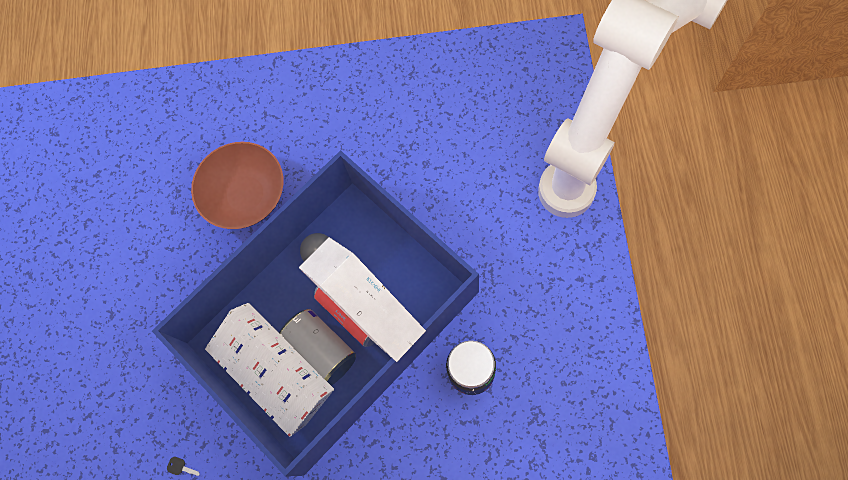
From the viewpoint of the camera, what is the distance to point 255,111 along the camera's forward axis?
1331mm

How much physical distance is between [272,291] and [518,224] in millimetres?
430

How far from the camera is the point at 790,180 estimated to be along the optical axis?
206.3 centimetres

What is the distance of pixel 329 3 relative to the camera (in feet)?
7.702

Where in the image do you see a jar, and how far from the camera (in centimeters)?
(471, 367), 107.2 centimeters

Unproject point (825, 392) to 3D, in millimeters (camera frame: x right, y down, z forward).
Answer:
(1040, 395, 1887)

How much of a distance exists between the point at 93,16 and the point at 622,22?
2.068 metres

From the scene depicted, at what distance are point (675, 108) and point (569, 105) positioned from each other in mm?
1002

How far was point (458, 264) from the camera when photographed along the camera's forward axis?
43.76 inches

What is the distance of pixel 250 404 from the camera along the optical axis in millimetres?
1170

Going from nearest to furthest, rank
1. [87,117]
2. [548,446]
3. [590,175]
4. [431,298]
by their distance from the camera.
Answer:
[590,175]
[548,446]
[431,298]
[87,117]

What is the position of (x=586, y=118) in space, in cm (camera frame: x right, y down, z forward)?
(22.4, -16.8, 100.5)

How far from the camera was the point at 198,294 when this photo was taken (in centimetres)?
111.5

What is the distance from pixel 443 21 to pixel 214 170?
1.245 metres

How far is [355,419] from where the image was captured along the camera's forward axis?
1138mm

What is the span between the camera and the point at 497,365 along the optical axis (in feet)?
3.818

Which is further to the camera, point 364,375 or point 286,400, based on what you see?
point 364,375

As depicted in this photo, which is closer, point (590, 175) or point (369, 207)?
point (590, 175)
